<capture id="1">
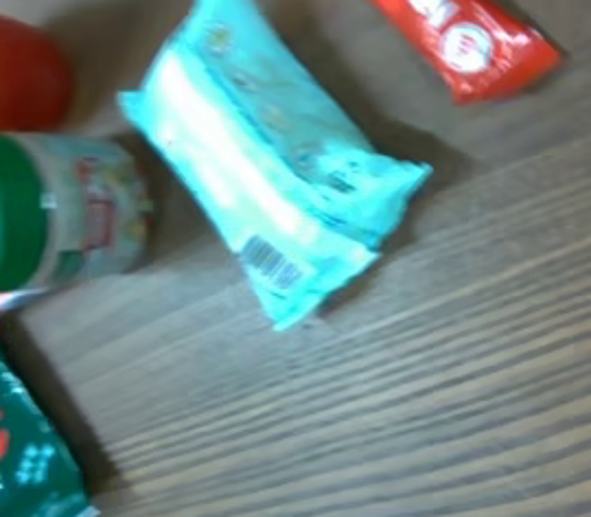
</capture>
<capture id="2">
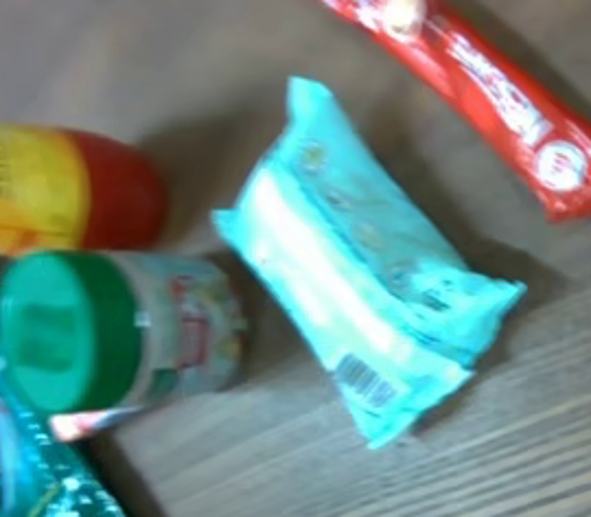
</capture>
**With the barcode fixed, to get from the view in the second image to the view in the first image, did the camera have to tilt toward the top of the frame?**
No

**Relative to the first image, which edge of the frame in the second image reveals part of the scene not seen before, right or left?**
Left

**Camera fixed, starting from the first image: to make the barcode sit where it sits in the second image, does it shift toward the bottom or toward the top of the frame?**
Toward the bottom

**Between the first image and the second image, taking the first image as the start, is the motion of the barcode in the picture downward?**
Yes

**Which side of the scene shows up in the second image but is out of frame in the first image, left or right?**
Left

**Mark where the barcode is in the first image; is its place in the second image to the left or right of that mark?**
Right

